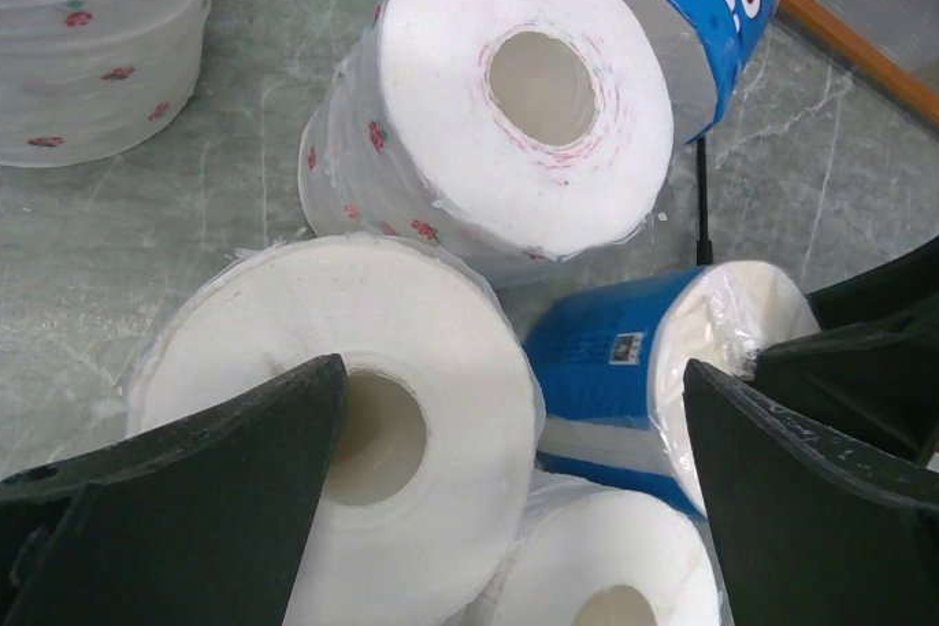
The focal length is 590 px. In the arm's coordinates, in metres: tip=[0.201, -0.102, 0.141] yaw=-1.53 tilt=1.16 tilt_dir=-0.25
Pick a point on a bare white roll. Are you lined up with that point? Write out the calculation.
Bare white roll: at (80, 37)
Going straight down, the gripper lands at: (457, 375)
Error right in the picture ≈ -0.100 m
Error up in the picture ≈ 0.076 m
Picture right, in the arm's axes = (cos(yaw), sin(yaw)) = (cos(-1.53), sin(-1.53)) = (0.041, -0.999)
Picture up, in the arm's axes = (-sin(yaw), cos(yaw)) = (0.999, 0.041)
Move = error right * picture right + error up * picture up = -0.100 * (0.041, -0.999) + 0.076 * (0.999, 0.041) = (0.072, 0.103) m
Goal = tip + move = (0.201, -0.102) + (0.072, 0.103) = (0.273, 0.001) m
Length of the move = sqrt(0.072^2 + 0.103^2) = 0.126 m
Lined up (within 0.02 m)? 0.126 >= 0.02, so no
